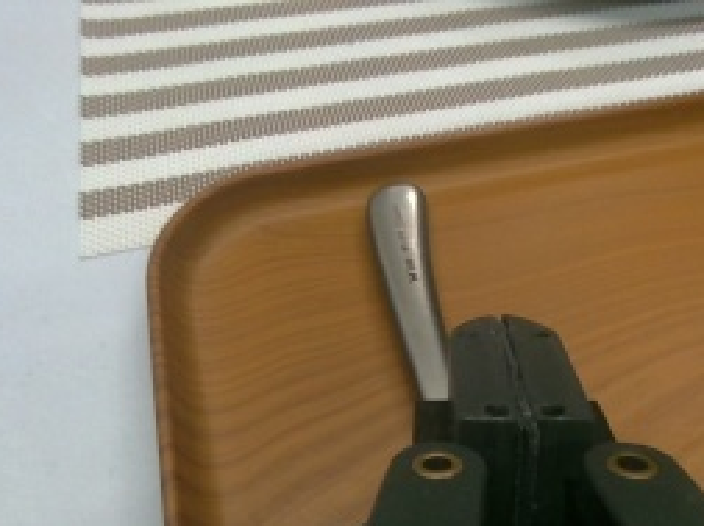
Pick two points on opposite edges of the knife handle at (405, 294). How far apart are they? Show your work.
Physical size ≈ 1.1 cm
Opposite edges: (389, 297), (433, 290)
Size in the image = √((433 − 389)² + (297 − 290)²) = 45 px
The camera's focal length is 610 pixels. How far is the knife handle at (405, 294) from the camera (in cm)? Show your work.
Distance from the camera = focal length × physical size ÷ size in the image = 610 × 1.1 ÷ 45 = 14.9 cm
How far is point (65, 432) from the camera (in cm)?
14.1
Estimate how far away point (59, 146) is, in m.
0.191
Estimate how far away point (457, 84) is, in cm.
21.8
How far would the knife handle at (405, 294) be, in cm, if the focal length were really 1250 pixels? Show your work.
Distance from the camera = focal length × physical size ÷ size in the image = 1250 × 1.1 ÷ 45 = 30.6 cm
